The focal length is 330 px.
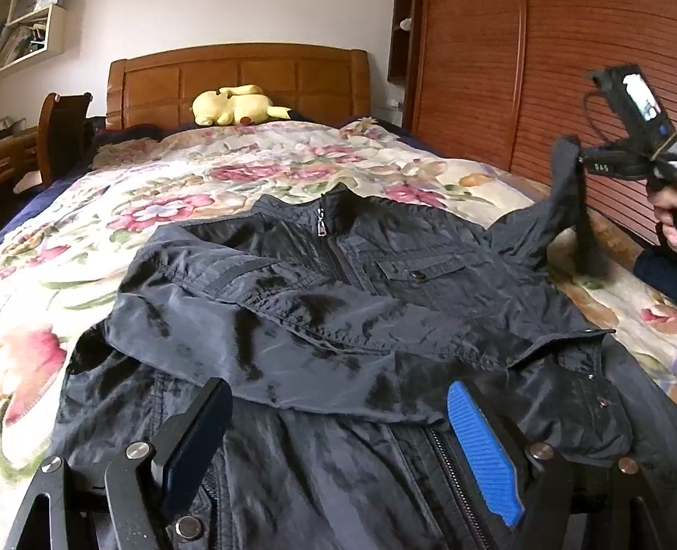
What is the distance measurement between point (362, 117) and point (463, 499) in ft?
5.702

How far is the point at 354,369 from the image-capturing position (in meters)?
0.210

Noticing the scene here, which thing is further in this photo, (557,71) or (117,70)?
(117,70)

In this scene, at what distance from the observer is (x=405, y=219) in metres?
0.487

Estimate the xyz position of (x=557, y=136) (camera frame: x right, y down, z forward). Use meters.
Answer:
(0.641, -0.423, 0.767)

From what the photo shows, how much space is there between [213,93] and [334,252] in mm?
1301

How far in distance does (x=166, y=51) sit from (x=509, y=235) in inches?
68.00

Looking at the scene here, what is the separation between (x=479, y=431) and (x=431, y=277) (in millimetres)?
283

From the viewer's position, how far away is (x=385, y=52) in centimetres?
163.3

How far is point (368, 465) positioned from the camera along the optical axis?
0.528 feet

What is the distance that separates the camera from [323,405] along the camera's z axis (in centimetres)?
18.7

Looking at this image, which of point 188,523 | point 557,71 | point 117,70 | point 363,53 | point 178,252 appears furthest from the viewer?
point 363,53

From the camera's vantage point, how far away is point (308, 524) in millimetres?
129

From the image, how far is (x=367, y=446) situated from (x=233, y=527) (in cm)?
8.9

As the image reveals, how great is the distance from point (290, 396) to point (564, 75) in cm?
106.3

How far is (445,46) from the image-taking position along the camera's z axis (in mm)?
1140

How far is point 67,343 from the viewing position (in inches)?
9.22

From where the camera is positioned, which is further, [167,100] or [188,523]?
[167,100]

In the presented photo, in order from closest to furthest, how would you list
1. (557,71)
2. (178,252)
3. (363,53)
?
(178,252) < (557,71) < (363,53)

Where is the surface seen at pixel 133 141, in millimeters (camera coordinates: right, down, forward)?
(-846, -569, 1119)

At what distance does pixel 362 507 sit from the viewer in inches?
5.37

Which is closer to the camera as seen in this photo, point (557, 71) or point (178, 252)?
point (178, 252)

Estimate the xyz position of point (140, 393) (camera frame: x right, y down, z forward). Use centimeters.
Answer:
(-13.8, 8.0, 19.2)
